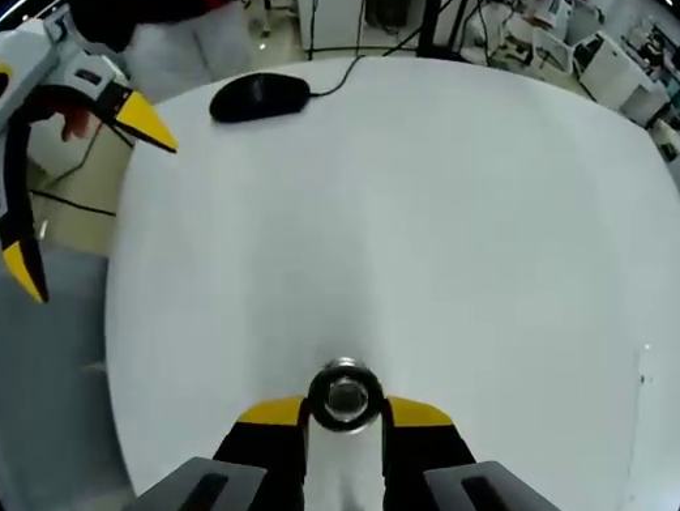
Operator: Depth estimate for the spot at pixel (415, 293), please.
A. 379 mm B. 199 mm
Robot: B
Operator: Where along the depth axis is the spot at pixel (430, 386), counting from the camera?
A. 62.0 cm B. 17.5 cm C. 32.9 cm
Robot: B
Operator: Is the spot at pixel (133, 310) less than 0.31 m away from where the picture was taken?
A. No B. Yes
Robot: B
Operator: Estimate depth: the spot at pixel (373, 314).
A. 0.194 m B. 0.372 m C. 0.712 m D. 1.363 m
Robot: A
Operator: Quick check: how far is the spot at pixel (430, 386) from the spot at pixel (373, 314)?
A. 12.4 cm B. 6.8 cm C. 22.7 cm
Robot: B
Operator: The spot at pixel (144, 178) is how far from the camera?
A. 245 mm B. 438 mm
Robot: A
